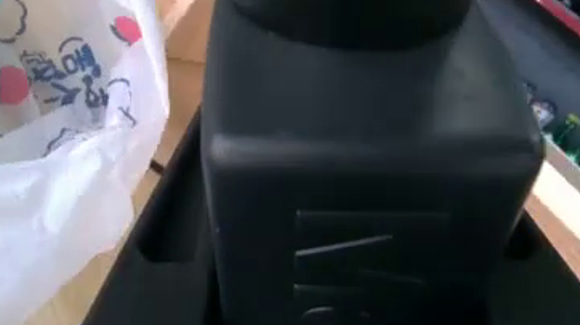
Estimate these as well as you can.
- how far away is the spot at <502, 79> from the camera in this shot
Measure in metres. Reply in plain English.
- The spot at <502, 79> sits about 0.063 meters away.
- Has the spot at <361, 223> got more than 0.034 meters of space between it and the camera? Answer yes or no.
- yes
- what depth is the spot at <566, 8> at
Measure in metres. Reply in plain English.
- Somewhere near 1.850 meters.
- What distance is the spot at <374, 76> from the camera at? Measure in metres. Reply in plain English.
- 0.062 meters, roughly.
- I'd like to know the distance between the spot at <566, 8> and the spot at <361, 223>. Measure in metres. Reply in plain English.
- It's about 2.118 meters.
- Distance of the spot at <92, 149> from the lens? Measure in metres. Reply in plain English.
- The depth is 0.181 meters.
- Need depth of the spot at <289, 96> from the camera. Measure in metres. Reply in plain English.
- Estimated at 0.060 meters.
